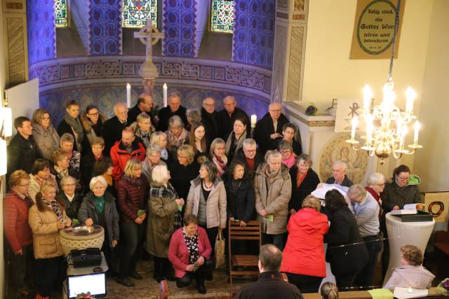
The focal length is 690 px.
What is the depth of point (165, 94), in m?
10.324
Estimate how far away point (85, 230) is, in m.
6.988
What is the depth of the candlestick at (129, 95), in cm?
1014.8
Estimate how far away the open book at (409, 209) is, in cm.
792.2
